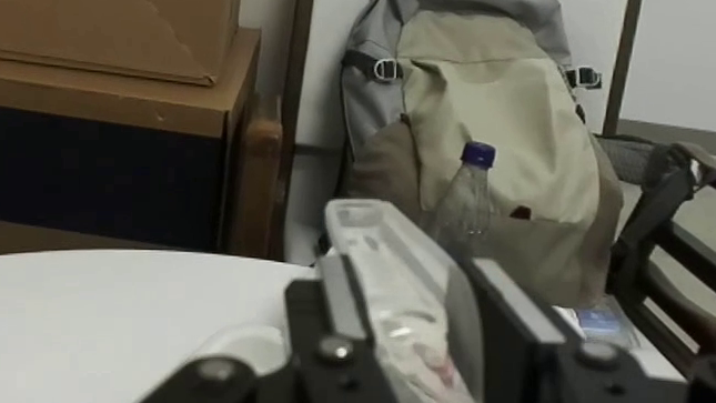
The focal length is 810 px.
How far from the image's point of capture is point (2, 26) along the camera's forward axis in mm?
964

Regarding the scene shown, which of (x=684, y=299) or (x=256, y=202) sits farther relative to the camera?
(x=684, y=299)

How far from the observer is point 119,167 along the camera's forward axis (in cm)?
96.0

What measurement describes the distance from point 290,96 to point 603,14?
44.6 centimetres

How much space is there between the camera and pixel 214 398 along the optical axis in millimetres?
111

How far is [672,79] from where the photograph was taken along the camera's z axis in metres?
2.560

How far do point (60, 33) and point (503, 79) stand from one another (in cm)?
56.3

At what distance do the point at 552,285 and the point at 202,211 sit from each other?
0.422 m

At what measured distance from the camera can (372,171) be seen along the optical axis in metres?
1.051

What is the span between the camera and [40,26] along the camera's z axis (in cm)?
96.6

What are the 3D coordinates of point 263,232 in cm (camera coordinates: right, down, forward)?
(-10.3, 3.4, 87.9)

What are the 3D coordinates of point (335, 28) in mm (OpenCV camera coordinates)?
(-34, -250, 1186)

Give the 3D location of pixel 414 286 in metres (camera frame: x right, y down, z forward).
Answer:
(0.011, 0.017, 0.168)

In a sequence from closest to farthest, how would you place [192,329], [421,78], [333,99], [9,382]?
[9,382] → [192,329] → [421,78] → [333,99]

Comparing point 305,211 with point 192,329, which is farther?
point 305,211

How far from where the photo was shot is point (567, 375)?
12.6 cm

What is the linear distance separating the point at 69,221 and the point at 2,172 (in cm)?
10.1

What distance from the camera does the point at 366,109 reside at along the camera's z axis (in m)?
1.086

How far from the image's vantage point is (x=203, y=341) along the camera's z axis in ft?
1.844

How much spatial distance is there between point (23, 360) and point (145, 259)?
15.3 centimetres

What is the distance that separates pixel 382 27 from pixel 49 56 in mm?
439

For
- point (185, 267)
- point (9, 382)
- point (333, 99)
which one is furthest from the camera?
point (333, 99)

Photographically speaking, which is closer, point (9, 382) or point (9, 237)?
point (9, 382)
